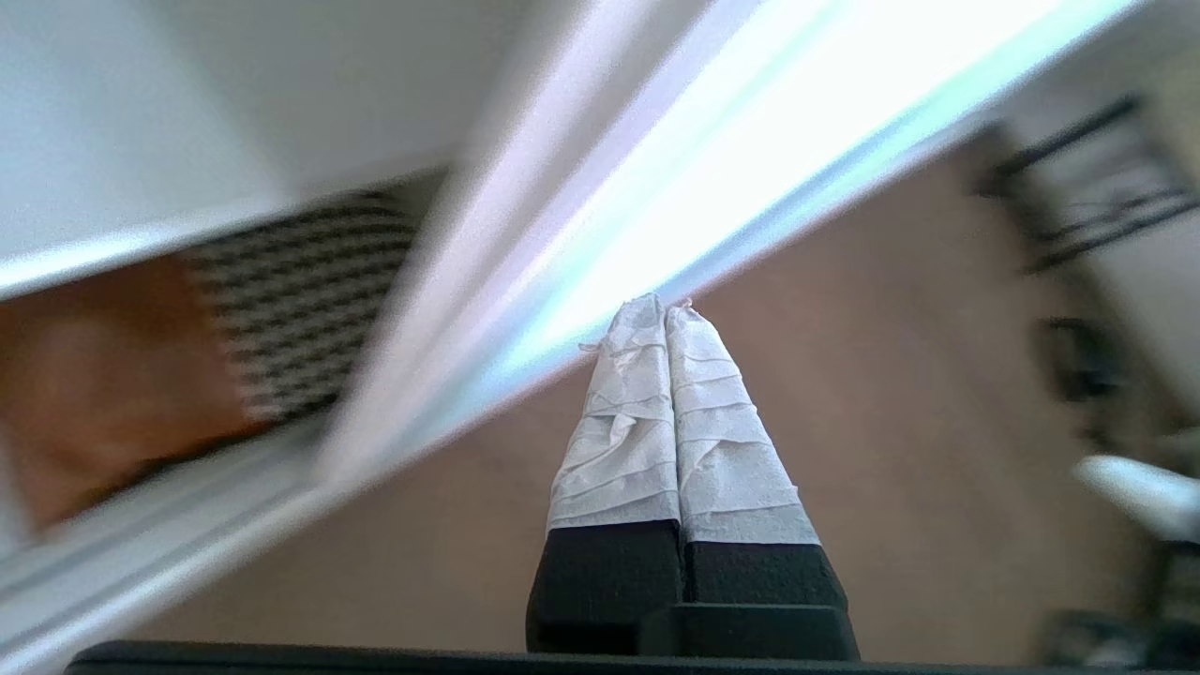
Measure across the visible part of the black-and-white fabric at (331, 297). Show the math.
Real span ≈ 17.7 cm
Endpoints: (227, 339), (397, 271)
Apparent span = √((397 - 227)² + (339 - 271)²) = 183 px
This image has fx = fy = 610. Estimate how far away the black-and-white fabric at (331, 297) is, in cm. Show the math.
Depth = focal length × real span / apparent span = 610 × 17.7 / 183 = 59.0 cm
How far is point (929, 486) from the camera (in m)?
1.305
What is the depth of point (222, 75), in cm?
29.1
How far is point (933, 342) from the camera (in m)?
1.481
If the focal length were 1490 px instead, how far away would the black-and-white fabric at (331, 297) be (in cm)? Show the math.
Depth = focal length × real span / apparent span = 1490 × 17.7 / 183 = 144.1 cm
